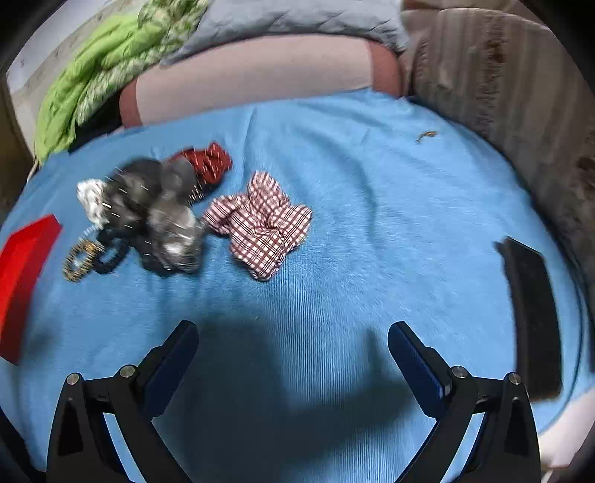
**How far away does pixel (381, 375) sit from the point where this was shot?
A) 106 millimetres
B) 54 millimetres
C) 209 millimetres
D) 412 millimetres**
A)

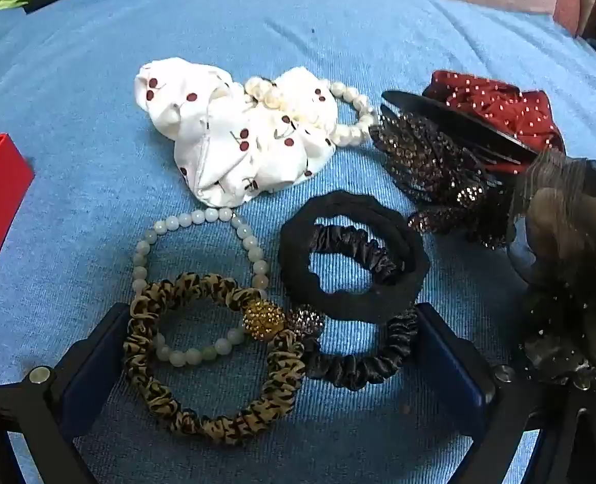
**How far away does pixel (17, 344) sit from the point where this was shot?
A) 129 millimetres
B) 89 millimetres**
B)

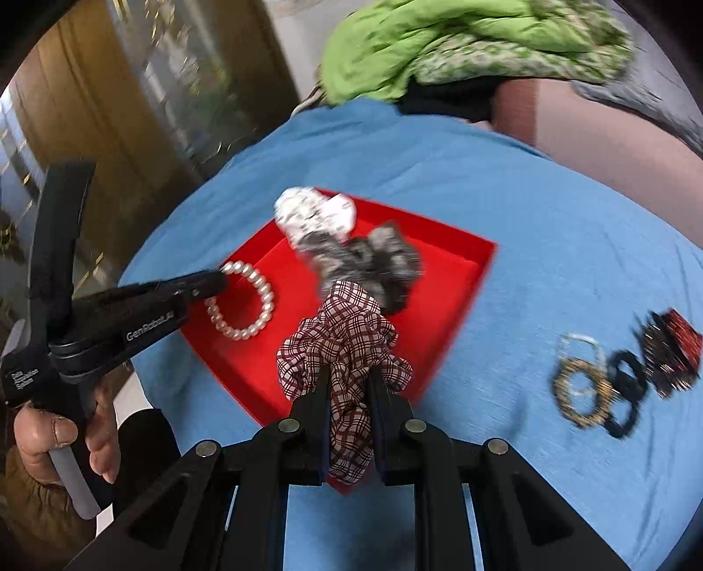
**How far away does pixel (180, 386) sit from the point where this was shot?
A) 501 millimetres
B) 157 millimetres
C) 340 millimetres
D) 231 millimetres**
D)

